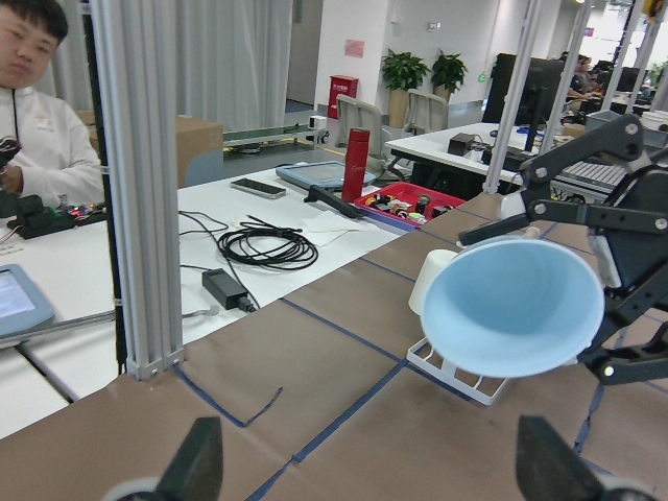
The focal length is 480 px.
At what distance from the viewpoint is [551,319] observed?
0.972 feet

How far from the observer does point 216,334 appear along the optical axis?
701 millimetres

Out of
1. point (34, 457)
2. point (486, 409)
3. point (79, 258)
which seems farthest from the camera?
point (79, 258)

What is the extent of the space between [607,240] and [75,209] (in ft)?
3.84

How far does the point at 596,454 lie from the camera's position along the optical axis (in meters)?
0.59

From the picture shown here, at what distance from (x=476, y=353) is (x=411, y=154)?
6.784ft

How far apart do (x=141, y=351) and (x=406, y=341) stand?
38.2 centimetres

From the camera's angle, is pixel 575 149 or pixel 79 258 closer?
pixel 575 149

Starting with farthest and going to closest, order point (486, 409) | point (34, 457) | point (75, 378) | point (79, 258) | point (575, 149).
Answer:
point (79, 258) → point (75, 378) → point (486, 409) → point (34, 457) → point (575, 149)

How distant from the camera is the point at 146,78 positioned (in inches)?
17.97

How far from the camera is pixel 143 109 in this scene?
0.46 meters

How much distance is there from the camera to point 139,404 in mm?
564

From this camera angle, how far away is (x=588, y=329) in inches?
10.87

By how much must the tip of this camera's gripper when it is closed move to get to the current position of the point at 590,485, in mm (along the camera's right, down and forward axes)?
(46, -4, -50)

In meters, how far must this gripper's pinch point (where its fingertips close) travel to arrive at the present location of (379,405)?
0.48

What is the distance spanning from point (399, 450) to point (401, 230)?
84.0 centimetres

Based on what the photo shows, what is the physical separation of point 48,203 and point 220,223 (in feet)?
1.63

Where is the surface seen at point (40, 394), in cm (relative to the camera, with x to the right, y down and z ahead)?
(-40.2, 19.2, 65.4)

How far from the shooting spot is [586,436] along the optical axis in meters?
0.61

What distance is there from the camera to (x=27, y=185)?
126.2 centimetres

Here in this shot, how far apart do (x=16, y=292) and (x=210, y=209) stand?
0.57 metres

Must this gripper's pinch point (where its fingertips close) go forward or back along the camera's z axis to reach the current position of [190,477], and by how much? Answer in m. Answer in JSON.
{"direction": "back", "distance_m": 0.047}

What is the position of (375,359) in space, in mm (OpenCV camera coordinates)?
(56, 155, 700)

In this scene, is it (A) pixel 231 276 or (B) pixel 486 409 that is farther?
(A) pixel 231 276

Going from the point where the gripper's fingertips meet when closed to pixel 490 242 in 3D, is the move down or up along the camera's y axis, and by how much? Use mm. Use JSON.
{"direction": "up", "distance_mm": 64}

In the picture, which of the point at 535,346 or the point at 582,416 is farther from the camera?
the point at 582,416

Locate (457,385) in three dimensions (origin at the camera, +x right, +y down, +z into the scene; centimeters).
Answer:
(16.5, 18.2, 66.1)
